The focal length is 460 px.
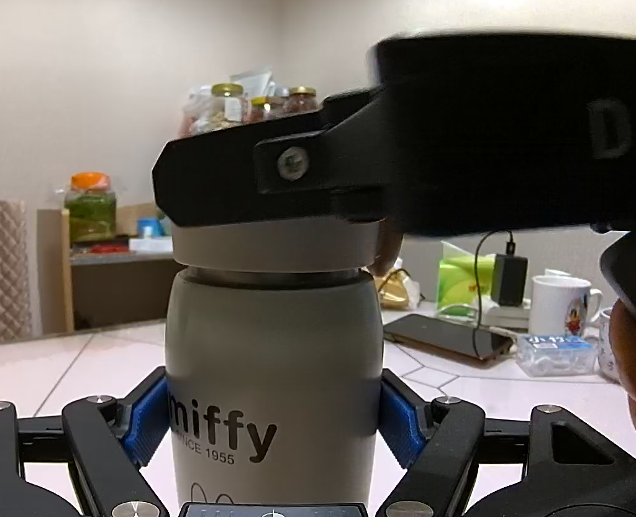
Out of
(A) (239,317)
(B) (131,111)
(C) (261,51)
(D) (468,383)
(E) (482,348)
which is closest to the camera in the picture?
(A) (239,317)

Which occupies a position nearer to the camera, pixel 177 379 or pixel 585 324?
pixel 177 379

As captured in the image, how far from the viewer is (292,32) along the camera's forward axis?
161.5 cm

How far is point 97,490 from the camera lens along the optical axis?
0.208 feet

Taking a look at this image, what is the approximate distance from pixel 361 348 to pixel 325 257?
25 millimetres

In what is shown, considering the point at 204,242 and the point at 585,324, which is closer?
the point at 204,242

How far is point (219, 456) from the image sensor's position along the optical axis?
11.0 cm

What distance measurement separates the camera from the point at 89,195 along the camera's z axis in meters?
1.108

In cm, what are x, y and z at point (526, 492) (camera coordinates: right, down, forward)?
(3.5, 3.8, 6.4)

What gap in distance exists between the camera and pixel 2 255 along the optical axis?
0.974 meters

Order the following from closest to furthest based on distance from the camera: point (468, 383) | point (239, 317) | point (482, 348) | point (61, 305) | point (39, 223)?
point (239, 317) < point (468, 383) < point (482, 348) < point (61, 305) < point (39, 223)

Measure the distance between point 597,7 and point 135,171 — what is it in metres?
1.374

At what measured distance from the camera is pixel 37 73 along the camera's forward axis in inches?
42.72

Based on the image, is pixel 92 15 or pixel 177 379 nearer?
pixel 177 379

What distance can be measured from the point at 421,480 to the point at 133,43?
1.514 meters

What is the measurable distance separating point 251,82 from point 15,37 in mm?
777

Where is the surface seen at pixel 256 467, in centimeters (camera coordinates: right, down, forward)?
(-1.5, 5.2, 10.8)

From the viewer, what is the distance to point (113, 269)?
47.11 inches

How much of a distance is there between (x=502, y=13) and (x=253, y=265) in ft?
4.136

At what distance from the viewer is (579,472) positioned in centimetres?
6.7

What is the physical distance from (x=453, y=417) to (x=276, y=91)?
1.503 metres

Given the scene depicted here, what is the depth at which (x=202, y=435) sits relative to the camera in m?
0.111

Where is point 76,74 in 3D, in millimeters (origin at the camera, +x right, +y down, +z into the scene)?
(-698, -551, 1165)
